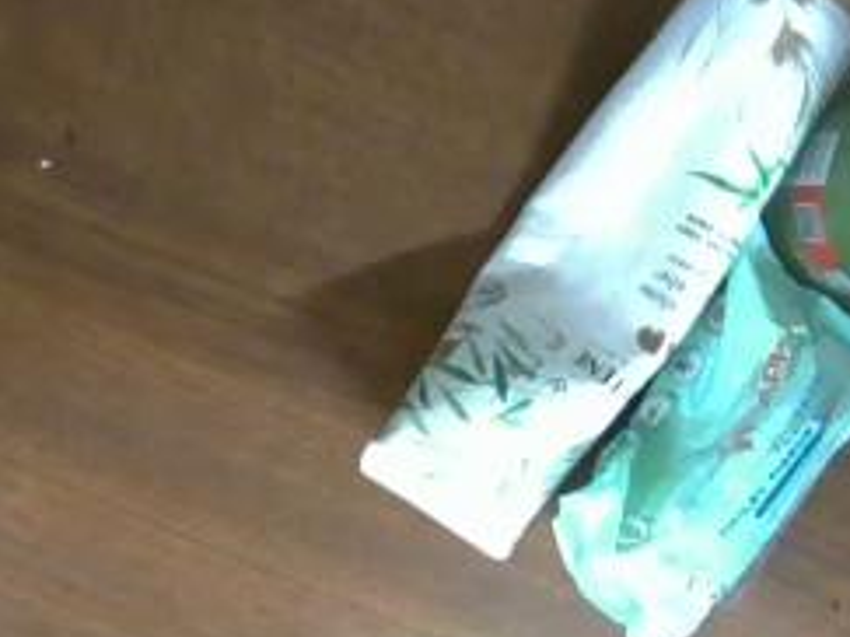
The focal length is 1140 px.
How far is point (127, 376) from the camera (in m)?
0.36
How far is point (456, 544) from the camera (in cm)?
37.5
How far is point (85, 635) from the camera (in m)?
0.38
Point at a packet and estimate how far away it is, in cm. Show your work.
Position in the image: (781, 376)
Opposite edges: (591, 599), (832, 303)
Span in the image = sqrt((832 - 591)^2 + (599 - 303)^2) = 382 px
Real span ≈ 11.8 cm
Distance = focal length * real span / span in the image = 1140 * 11.8 / 382 = 35.2 cm
